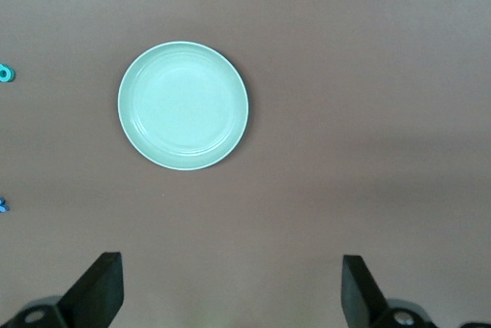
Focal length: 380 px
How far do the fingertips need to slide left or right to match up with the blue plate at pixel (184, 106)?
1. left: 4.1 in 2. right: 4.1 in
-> 1.
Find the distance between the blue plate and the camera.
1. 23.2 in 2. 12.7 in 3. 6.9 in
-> 1.
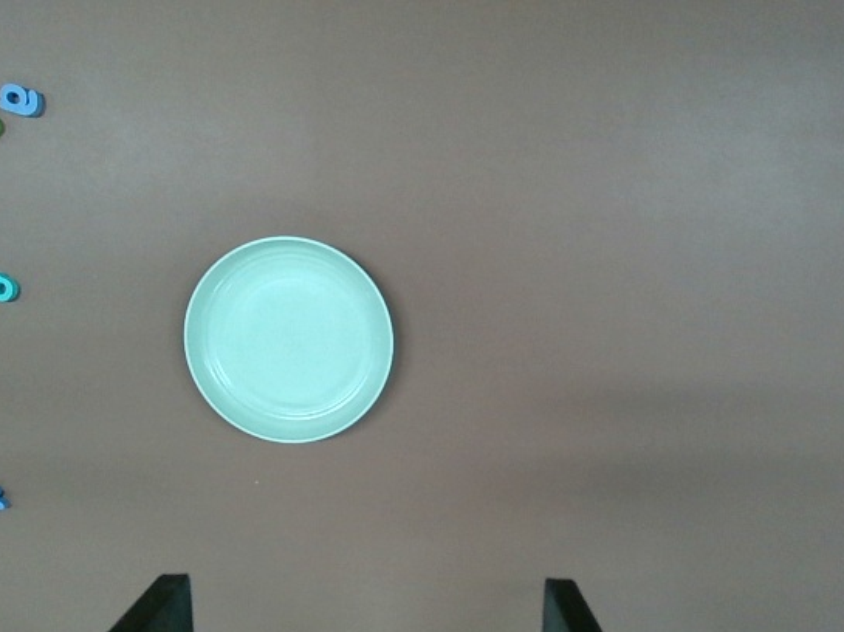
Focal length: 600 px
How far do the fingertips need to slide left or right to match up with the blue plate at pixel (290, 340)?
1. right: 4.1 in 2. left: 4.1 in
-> 2.
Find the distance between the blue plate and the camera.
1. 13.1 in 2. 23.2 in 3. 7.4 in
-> 2.
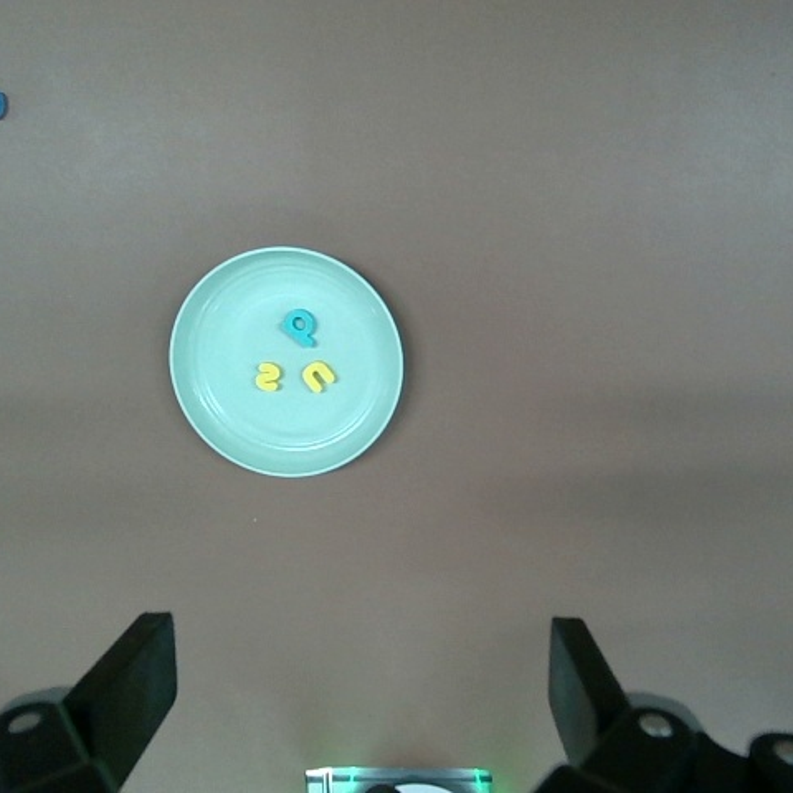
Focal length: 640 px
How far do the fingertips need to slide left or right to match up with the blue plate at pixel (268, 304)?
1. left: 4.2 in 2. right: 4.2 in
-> 1.
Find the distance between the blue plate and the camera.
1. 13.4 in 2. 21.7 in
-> 2.
